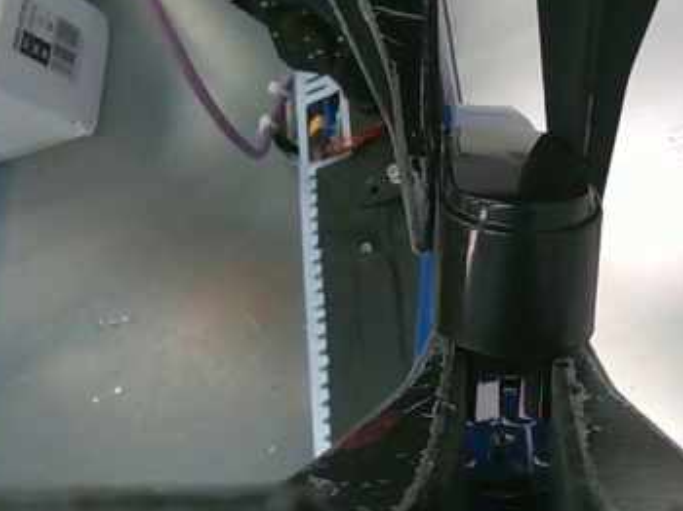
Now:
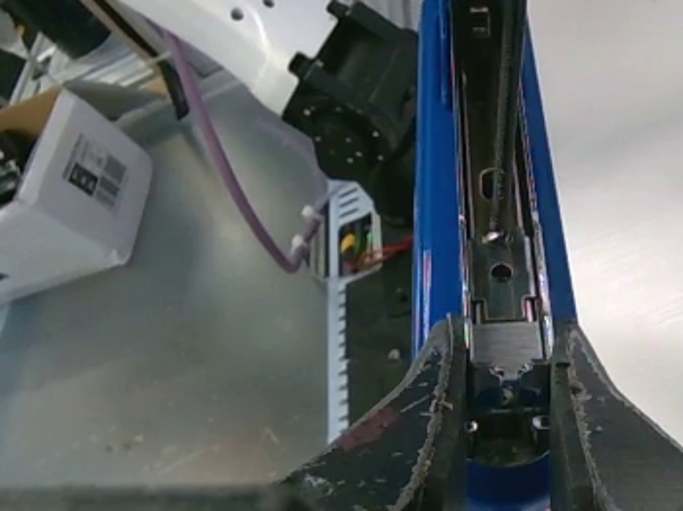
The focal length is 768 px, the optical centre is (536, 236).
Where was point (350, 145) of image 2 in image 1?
[309, 43]
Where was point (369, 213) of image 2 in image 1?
[337, 93]
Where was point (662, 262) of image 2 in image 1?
[630, 164]
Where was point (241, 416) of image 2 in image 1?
[221, 300]
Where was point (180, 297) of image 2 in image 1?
[151, 173]
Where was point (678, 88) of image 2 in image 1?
out of view
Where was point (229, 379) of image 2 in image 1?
[207, 262]
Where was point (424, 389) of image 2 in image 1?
on the gripper
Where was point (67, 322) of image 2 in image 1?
[41, 194]
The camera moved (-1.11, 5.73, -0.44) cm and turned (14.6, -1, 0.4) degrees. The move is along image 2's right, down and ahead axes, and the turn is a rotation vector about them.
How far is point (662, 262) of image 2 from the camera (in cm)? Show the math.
In image 1: (630, 164)
Lens distortion: small
With the camera's turn undone = (630, 164) rotated by (-14.6, 1, -0.4) degrees = (645, 360)
Shift in y = 360 - 262 = 98 px
Pixels from centre = 360 - 236 = 124 px
Depth = (focal length × move down - pixels from centre × move ahead) / shift = (768 × 5.73 - 124 × (-0.44)) / 98 = (4400.64 - (-54.56)) / 98 = 4455.2 / 98 = 45.5 cm
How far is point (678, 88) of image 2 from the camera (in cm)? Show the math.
In image 1: out of view, so can't triangulate
Depth ≈ 53.2 cm
